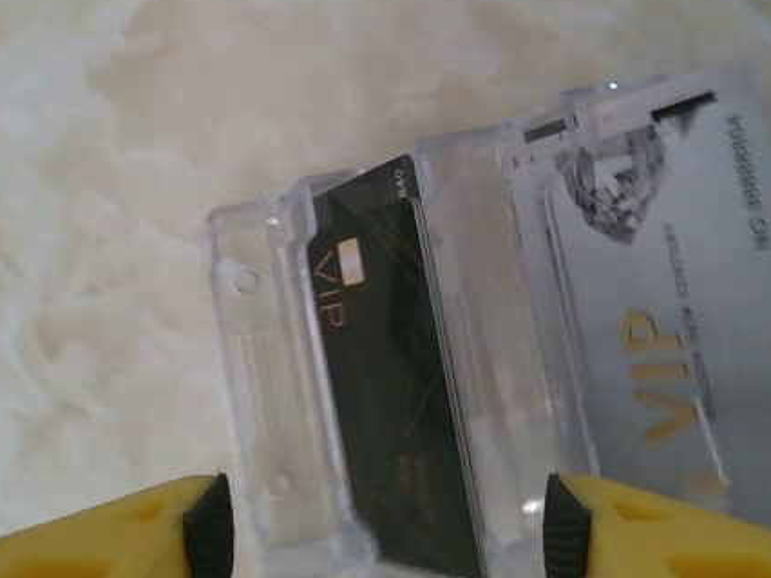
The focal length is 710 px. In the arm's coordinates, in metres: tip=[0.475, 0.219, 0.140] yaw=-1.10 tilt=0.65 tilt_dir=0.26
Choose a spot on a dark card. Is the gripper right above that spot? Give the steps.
Dark card: pixel (408, 464)
Going straight down, the gripper lands at: (334, 446)
Gap right in the picture ≈ 0.014 m
Gap up in the picture ≈ -0.003 m
Picture right, in the arm's axes = (cos(yaw), sin(yaw)) = (cos(-1.10), sin(-1.10)) = (0.454, -0.891)
Picture up, in the arm's axes = (-sin(yaw), cos(yaw)) = (0.891, 0.454)
Move = gap right × picture right + gap up × picture up = 0.014 × (0.454, -0.891) + (-0.003) × (0.891, 0.454) = (0.004, -0.014) m
New position = tip + move = (0.475, 0.219) + (0.004, -0.014) = (0.479, 0.205) m
Length of the move = √(0.004² + (-0.014)²) = 0.015 m
Lined up (within 0.02 m)? 0.015 < 0.02, so yes
